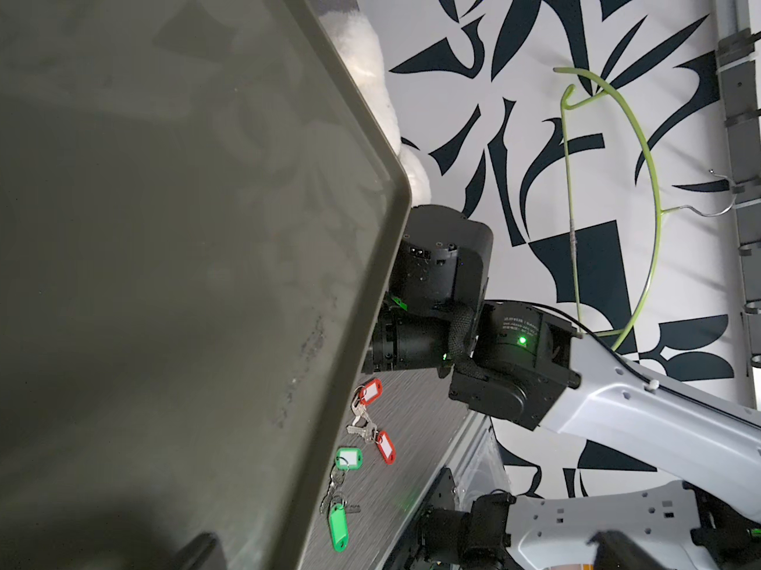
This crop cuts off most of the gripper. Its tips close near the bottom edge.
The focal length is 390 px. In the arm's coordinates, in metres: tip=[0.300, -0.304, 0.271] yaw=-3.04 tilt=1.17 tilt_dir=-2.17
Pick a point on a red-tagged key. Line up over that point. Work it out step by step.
Red-tagged key: at (386, 446)
Where the gripper would land: (273, 538)
Error right in the picture ≈ 0.345 m
Error up in the picture ≈ 0.048 m
Picture right, in the arm's axes = (cos(yaw), sin(yaw)) = (cos(-3.04), sin(-3.04)) = (-0.995, -0.101)
Picture up, in the arm's axes = (-sin(yaw), cos(yaw)) = (0.101, -0.995)
Move = error right × picture right + error up × picture up = 0.345 × (-0.995, -0.101) + 0.048 × (0.101, -0.995) = (-0.338, -0.083) m
Target = tip + move = (0.300, -0.304) + (-0.338, -0.083) = (-0.038, -0.387) m
Length of the move = √((-0.338)² + (-0.083)²) = 0.348 m
Lined up before the move (within 0.02 m)? 0.348 ≥ 0.02, so no
